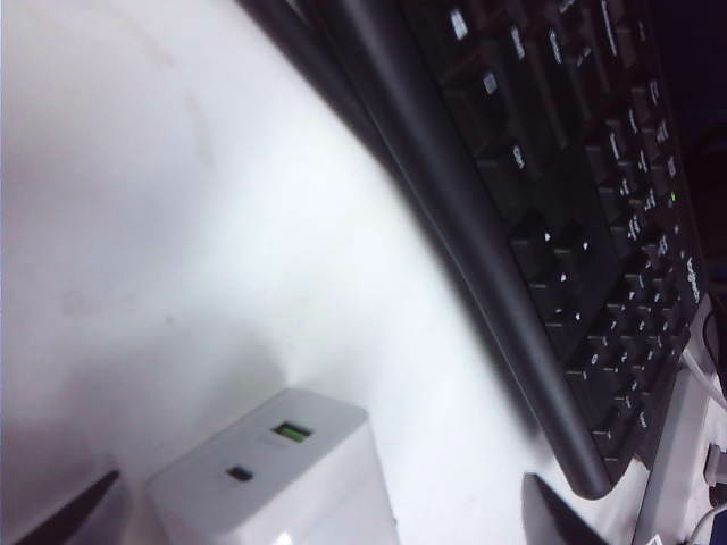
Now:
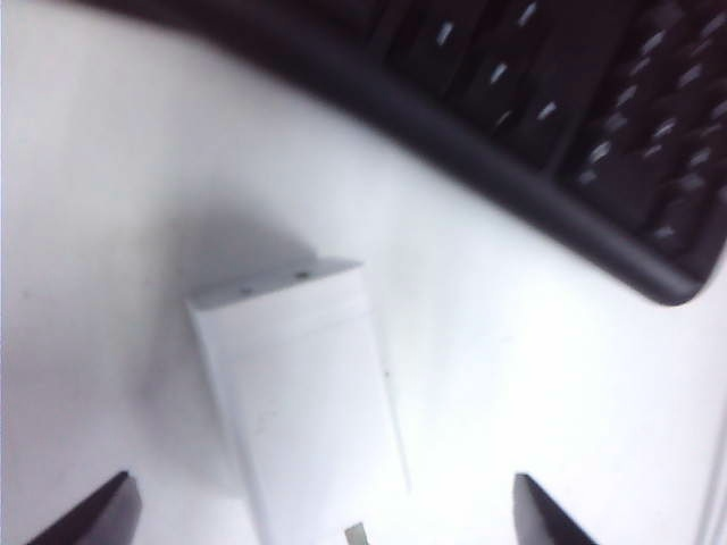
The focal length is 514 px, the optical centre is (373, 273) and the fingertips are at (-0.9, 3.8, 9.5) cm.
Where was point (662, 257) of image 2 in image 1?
[596, 454]
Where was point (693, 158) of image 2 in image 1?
[633, 384]
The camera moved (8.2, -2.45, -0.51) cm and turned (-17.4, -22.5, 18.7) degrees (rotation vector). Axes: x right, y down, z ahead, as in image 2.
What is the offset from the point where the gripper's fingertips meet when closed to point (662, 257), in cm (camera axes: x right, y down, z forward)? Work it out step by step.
In image 1: (596, 454)
Lens distortion: small
With the camera's turn undone = (596, 454) rotated by (17.4, 22.5, -18.7) degrees = (921, 181)
Disparity in x = 921 - 662 = 259 px
Pixels from centre = 921 - 373 = 548 px
Depth = (focal length * move right - pixels from centre * move ahead) / disparity = (514 * 8.2 - 548 * (-0.51)) / 259 = (4214.8 - (-279.48)) / 259 = 4494.28 / 259 = 17.4 cm
Right of the camera = (x - centre x) * depth / focal length = (662 - 373) * 17.4 / 514 = 9.8 cm
Down from the camera = (y - centre y) * depth / focal length = (257 - 273) * 17.4 / 514 = -0.5 cm
From the fingertips = (right, down, depth) - fingertips = (9.8, -0.5, 17.4) - (-0.9, 3.8, 9.5) = (10.7, -4.3, 7.9) cm
Would the fingertips close on that exact spot? no
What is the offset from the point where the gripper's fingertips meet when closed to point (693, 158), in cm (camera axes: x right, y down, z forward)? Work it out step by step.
In image 1: (633, 384)
Lens distortion: small
With the camera's turn undone = (633, 384) rotated by (17.4, 22.5, -18.7) degrees = (977, 73)
Disparity in x = 977 - 693 = 284 px
Pixels from centre = 977 - 373 = 604 px
Depth = (focal length * move right - pixels from centre * move ahead) / disparity = (514 * 8.2 - 604 * (-0.51)) / 284 = (4214.8 - (-308.04)) / 284 = 4522.84 / 284 = 15.9 cm
Right of the camera = (x - centre x) * depth / focal length = (693 - 373) * 15.9 / 514 = 9.9 cm
Down from the camera = (y - centre y) * depth / focal length = (158 - 273) * 15.9 / 514 = -3.6 cm
From the fingertips = (right, down, depth) - fingertips = (9.9, -3.6, 15.9) - (-0.9, 3.8, 9.5) = (10.8, -7.4, 6.4) cm
Would the fingertips close on that exact spot? no
